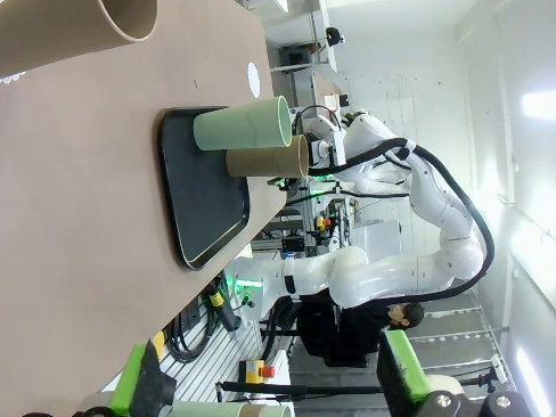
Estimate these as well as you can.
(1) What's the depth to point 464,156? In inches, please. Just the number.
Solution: 218.2
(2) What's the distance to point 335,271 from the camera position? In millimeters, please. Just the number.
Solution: 1128
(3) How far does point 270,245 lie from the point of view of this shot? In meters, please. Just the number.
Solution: 2.805
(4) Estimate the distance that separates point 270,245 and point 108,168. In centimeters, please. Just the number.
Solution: 236.1
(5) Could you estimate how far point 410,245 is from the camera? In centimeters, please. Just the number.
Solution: 565.1
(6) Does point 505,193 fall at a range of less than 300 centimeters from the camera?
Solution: Nope.
